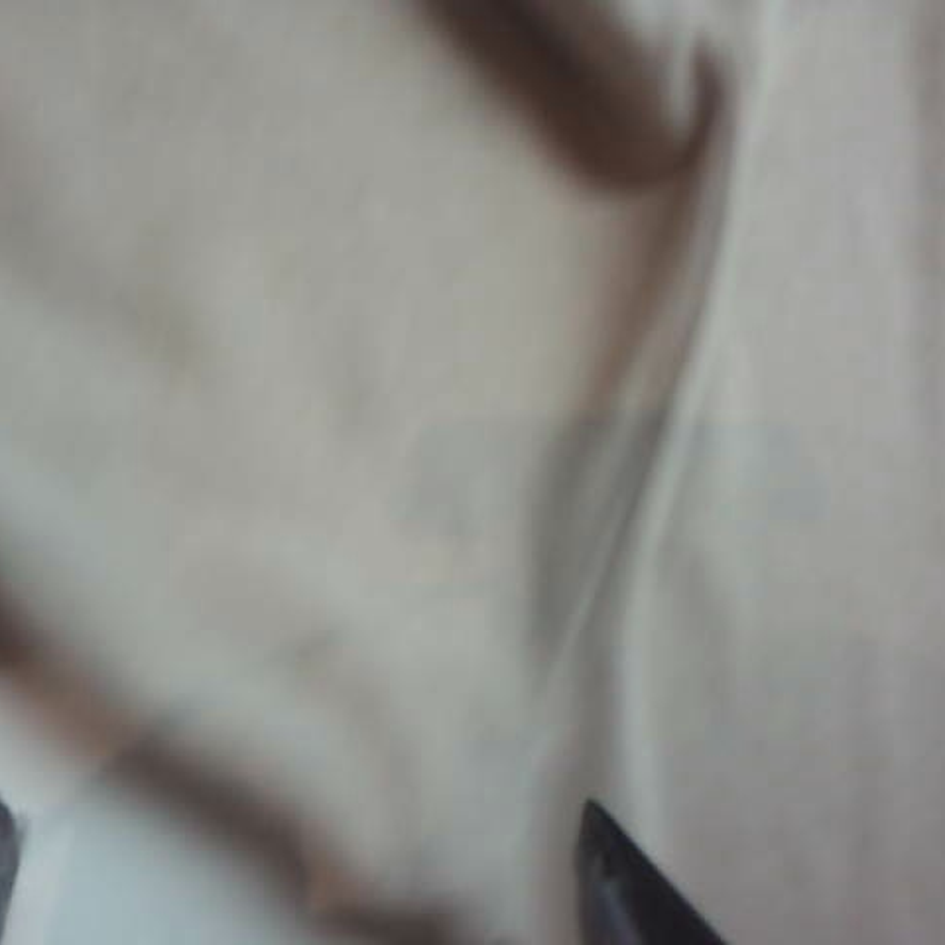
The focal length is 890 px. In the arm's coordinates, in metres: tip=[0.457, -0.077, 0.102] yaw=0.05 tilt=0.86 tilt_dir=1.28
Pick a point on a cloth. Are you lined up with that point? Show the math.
Cloth: at (451, 402)
Spot straight below the gripper: (185, 796)
Error right in the picture ≈ 0.047 m
Error up in the picture ≈ 0.076 m
Picture right, in the arm's axes = (cos(yaw), sin(yaw)) = (cos(0.05), sin(0.05)) = (0.999, 0.050)
Picture up, in the arm's axes = (-sin(yaw), cos(yaw)) = (-0.050, 0.999)
Move = error right × picture right + error up × picture up = 0.047 × (0.999, 0.050) + 0.076 × (-0.050, 0.999) = (0.043, 0.078) m
Target = tip + move = (0.457, -0.077) + (0.043, 0.078) = (0.500, 0.001) m
Distance to move = √(0.043² + 0.078²) = 0.089 m
Lined up (within 0.02 m)? 0.089 ≥ 0.02, so no
